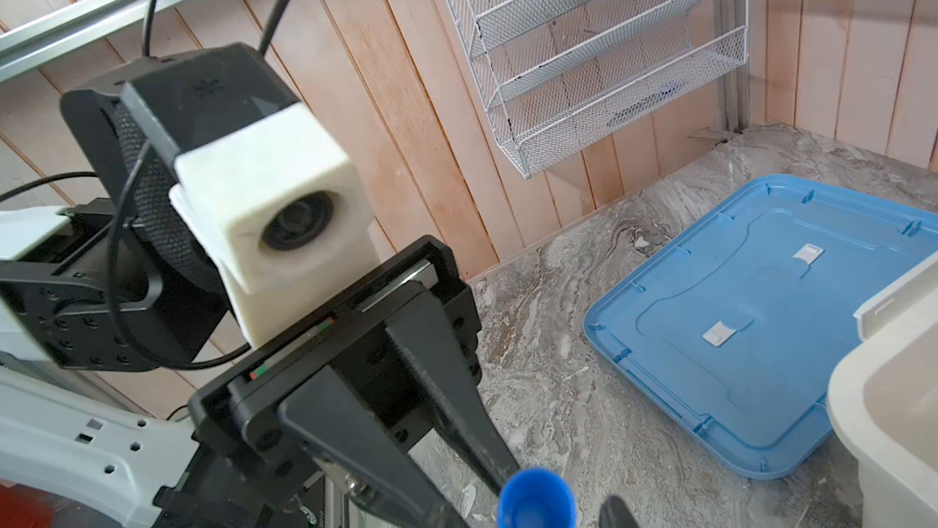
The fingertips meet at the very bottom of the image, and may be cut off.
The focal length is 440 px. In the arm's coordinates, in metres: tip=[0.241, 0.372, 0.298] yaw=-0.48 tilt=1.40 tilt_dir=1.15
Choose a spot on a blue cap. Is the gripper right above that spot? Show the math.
Blue cap: at (534, 515)
Going straight down, the gripper lands at: (518, 521)
Gap right in the image ≈ 0.005 m
Gap up in the image ≈ -0.002 m
Image right, in the arm's axes = (cos(yaw), sin(yaw)) = (cos(-0.48), sin(-0.48)) = (0.887, -0.462)
Image up, in the arm's axes = (-sin(yaw), cos(yaw)) = (0.462, 0.887)
Move = gap right × image right + gap up × image up = 0.005 × (0.887, -0.462) + (-0.002) × (0.462, 0.887) = (0.004, -0.004) m
New position = tip + move = (0.241, 0.372) + (0.004, -0.004) = (0.245, 0.368) m
Distance to move = √(0.004² + (-0.004)²) = 0.006 m
Lined up (within 0.02 m)? 0.006 < 0.02, so yes
